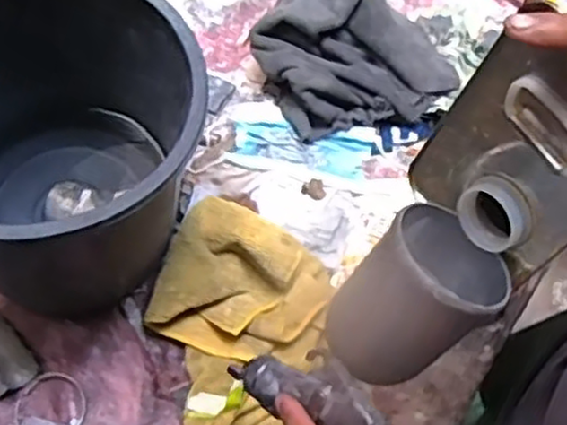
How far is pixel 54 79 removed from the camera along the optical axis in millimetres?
727

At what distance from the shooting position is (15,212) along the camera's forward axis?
0.735 m

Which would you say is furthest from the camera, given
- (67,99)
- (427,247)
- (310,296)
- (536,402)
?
(67,99)

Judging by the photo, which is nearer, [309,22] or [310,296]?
[310,296]

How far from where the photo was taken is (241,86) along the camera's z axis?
33.00 inches

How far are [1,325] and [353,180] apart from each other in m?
0.396

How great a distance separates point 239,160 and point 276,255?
145mm

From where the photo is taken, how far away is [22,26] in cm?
67.0

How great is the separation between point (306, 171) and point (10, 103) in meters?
0.306

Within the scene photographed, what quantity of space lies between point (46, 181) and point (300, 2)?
33.8 cm

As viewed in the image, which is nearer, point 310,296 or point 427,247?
point 427,247

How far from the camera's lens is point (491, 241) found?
44.2 centimetres

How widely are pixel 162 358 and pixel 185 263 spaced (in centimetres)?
9.6

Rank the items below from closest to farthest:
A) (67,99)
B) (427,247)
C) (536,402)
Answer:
1. (427,247)
2. (536,402)
3. (67,99)

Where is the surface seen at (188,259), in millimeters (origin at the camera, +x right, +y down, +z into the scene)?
(-94, 47, 709)

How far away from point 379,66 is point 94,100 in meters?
0.310

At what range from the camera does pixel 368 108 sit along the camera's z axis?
0.797 metres

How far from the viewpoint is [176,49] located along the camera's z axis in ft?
2.008

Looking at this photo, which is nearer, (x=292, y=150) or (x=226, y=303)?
(x=226, y=303)

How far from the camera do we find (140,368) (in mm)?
705

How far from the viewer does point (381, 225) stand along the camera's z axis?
756mm

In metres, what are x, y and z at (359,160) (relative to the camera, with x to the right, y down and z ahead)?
(0.083, -0.057, 0.799)

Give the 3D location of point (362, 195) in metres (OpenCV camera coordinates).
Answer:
(0.083, -0.017, 0.772)
